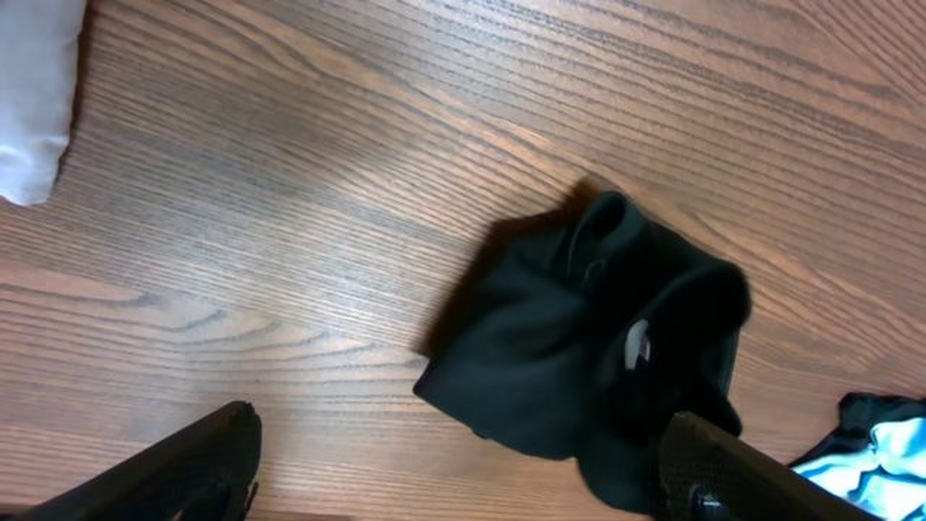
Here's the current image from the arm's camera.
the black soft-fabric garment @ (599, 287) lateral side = right
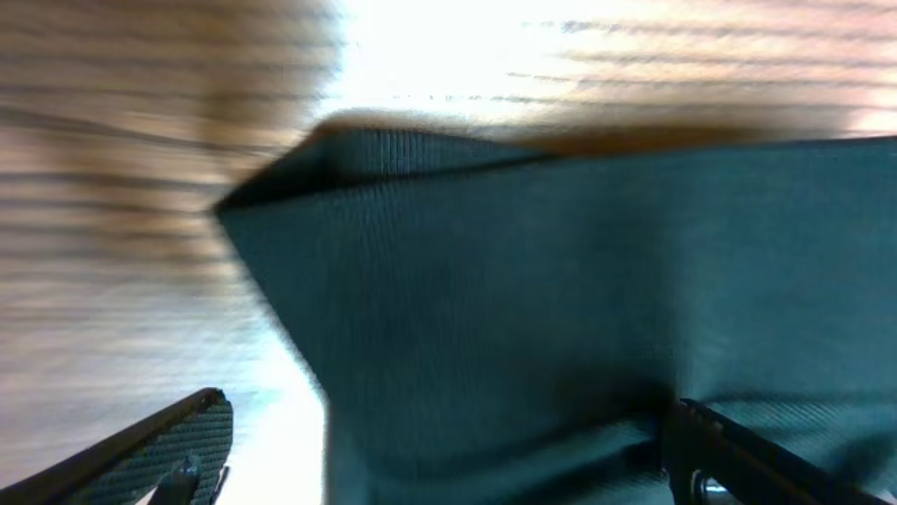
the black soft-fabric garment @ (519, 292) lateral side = right
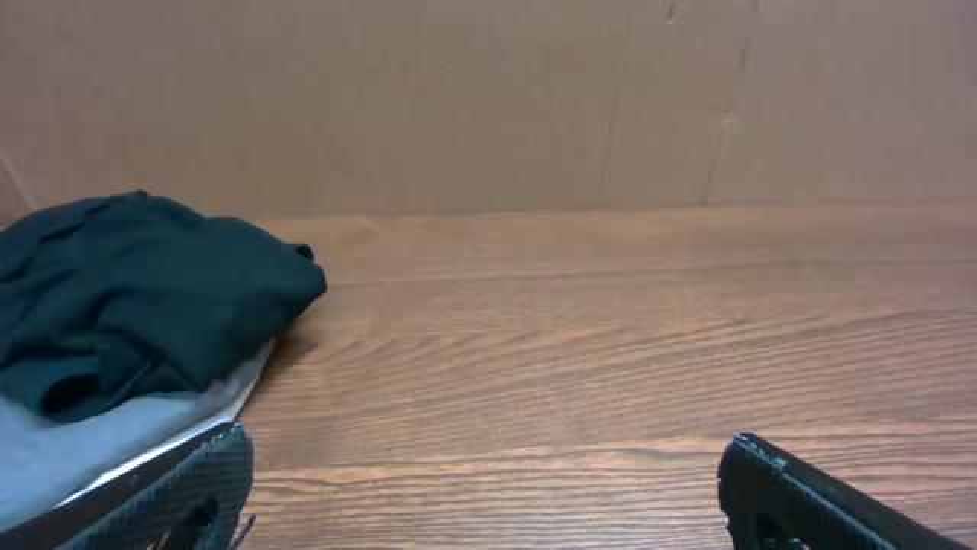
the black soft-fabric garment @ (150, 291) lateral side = left
